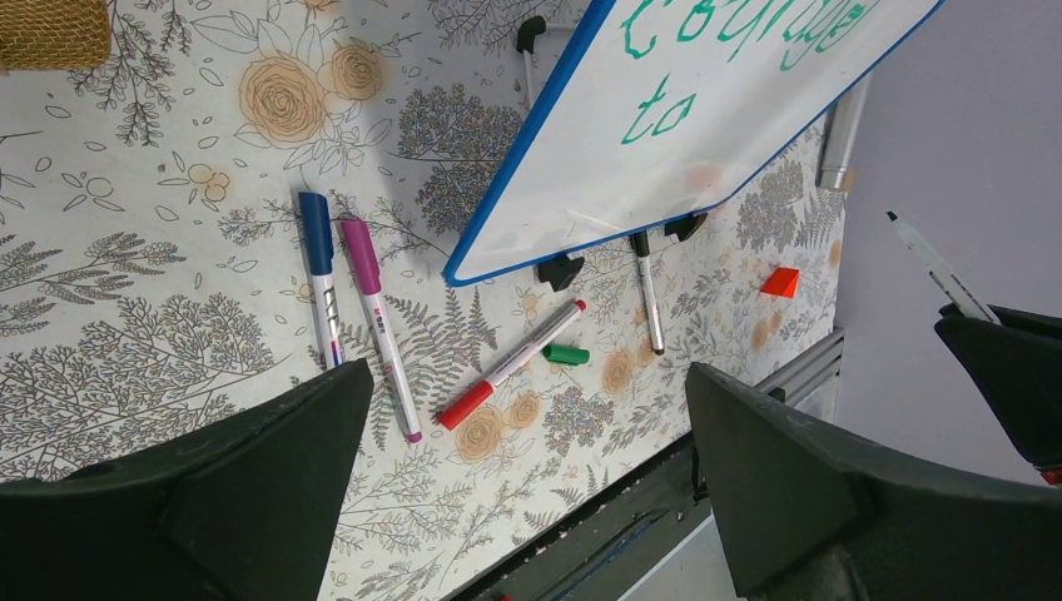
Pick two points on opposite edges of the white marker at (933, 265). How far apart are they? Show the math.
Actual span ≈ 6.6 cm
Edge pixels: (893, 224), (985, 320)
Span in the image = sqrt((985 - 893)^2 + (320 - 224)^2) = 133 px
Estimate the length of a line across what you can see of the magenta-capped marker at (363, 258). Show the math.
Actual span ≈ 4.1 cm
Edge pixels: (351, 219), (374, 294)
Span in the image = sqrt((374 - 351)^2 + (294 - 219)^2) = 78 px
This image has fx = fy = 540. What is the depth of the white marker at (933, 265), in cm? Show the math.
Depth = focal length * actual span / span in the image = 540 * 6.6 / 133 = 26.8 cm
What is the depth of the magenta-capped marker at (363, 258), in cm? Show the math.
Depth = focal length * actual span / span in the image = 540 * 4.1 / 78 = 28.4 cm
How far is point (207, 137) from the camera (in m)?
0.237
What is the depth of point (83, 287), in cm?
21.9
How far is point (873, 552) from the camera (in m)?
0.067
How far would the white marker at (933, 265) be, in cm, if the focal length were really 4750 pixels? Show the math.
Depth = focal length * actual span / span in the image = 4750 * 6.6 / 133 = 235.7 cm
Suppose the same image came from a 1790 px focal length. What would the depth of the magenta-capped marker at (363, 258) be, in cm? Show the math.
Depth = focal length * actual span / span in the image = 1790 * 4.1 / 78 = 94.1 cm
